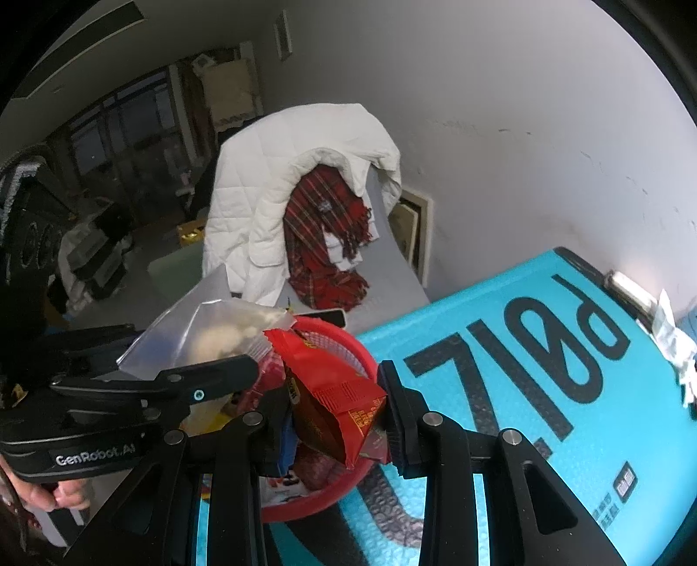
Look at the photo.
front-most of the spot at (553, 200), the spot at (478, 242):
The spot at (553, 200).
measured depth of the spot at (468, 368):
246 millimetres.
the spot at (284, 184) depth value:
601 millimetres.
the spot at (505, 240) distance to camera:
571 millimetres.
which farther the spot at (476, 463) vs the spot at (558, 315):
The spot at (558, 315).
